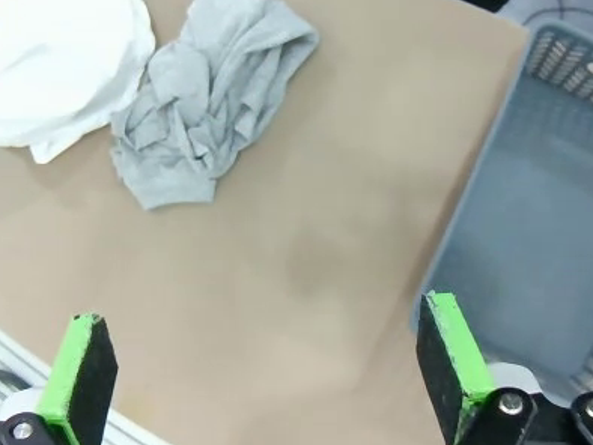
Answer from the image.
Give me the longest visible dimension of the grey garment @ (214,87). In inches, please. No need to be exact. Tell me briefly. The real-world length of the grey garment @ (214,87) comes to approximately 10 in.
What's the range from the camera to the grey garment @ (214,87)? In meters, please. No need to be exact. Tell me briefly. The estimated depth of the grey garment @ (214,87) from the camera is 0.56 m.
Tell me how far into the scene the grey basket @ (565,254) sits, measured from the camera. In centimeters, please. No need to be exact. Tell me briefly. In this image, the depth of the grey basket @ (565,254) is roughly 52 cm.
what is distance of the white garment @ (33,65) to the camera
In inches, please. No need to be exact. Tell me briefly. The camera is separated from the white garment @ (33,65) by 20 in.
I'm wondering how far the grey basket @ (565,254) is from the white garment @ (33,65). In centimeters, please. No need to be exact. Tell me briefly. The Euclidean distance from the white garment @ (33,65) to the grey basket @ (565,254) measures 59 cm.
